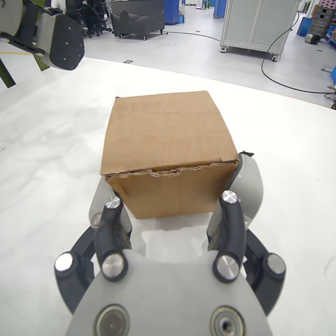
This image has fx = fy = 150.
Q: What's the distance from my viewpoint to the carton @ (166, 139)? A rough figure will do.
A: About 10 cm.
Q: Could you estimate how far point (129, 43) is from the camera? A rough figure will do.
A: About 281 cm.
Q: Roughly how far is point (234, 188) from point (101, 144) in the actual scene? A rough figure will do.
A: About 20 cm.
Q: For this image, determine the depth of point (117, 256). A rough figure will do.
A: About 6 cm.
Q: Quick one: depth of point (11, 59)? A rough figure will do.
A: About 268 cm.
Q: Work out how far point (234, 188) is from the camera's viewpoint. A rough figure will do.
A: About 8 cm.
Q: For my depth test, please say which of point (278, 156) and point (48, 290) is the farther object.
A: Point (278, 156).
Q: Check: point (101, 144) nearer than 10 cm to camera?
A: No.
